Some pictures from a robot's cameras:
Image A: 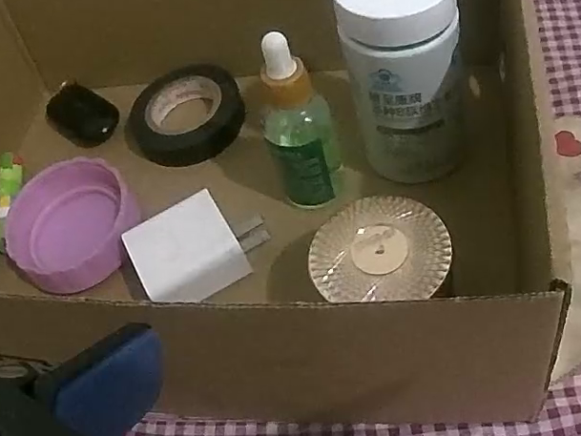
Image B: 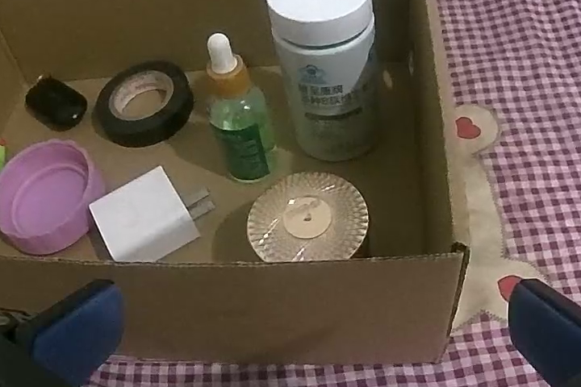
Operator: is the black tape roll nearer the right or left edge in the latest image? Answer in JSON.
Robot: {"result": "left"}
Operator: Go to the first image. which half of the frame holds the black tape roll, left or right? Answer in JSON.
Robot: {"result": "left"}
